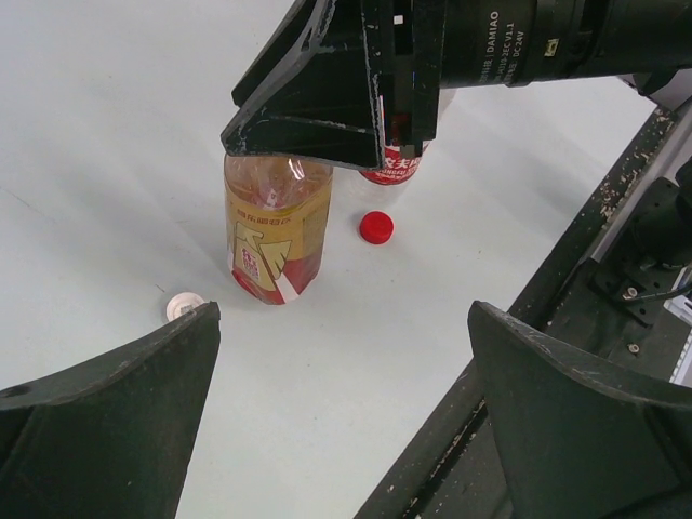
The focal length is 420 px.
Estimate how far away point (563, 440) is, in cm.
8.4
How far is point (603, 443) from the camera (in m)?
0.071
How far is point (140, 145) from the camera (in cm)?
41.7
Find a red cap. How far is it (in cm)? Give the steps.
Location: (375, 227)
Edge pixels: (362, 220), (391, 235)
Size in pixels = √((391 − 362)² + (235 − 220)²) = 33 px
Physical size ≈ 3.1 cm
Depth = focal length × physical size ÷ size in pixels = 420 × 3.1 ÷ 33 = 39.5 cm
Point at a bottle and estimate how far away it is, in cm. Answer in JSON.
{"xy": [277, 195], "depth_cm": 24.5}
